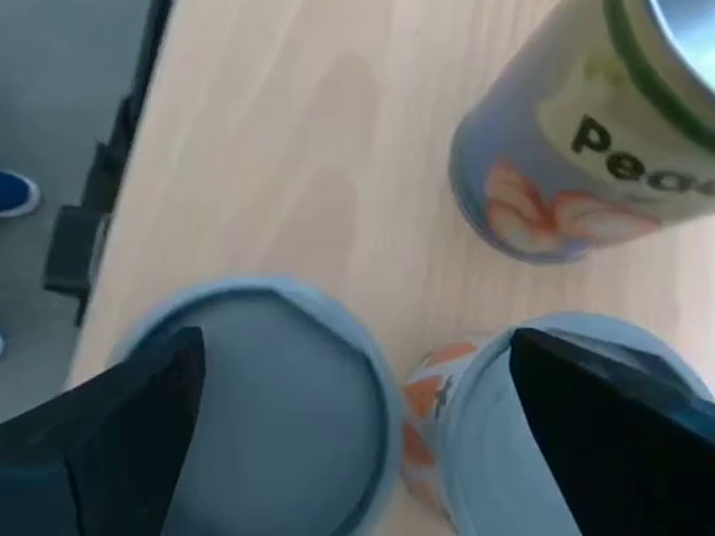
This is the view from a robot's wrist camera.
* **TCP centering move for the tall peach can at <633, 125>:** 51 mm to the right, 46 mm up
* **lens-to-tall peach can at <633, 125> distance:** 96 mm
